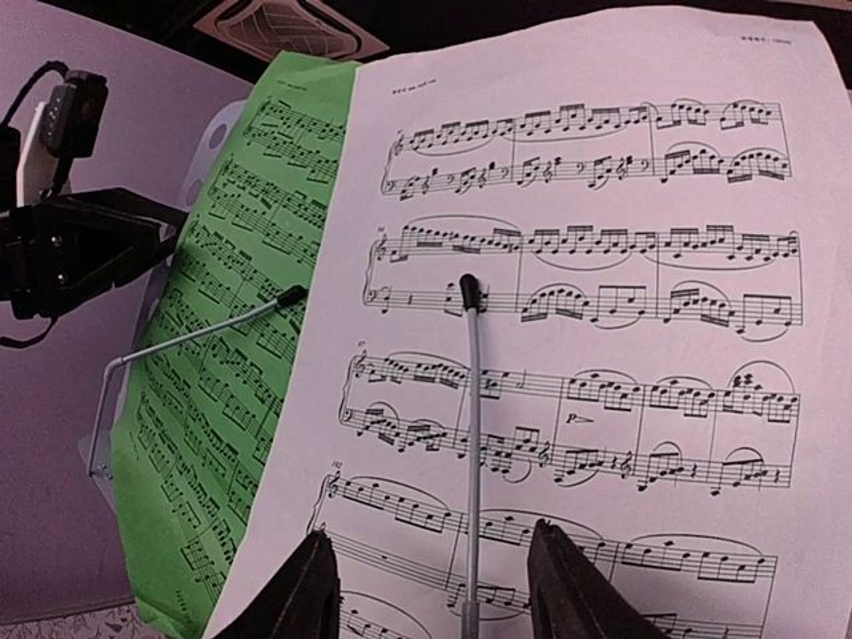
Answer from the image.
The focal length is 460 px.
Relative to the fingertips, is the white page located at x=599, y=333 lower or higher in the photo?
higher

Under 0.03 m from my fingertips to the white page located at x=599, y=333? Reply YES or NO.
NO

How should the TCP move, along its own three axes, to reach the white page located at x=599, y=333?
right: 0.047 m, up: 0.031 m, forward: 0.046 m

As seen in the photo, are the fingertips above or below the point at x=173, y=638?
above

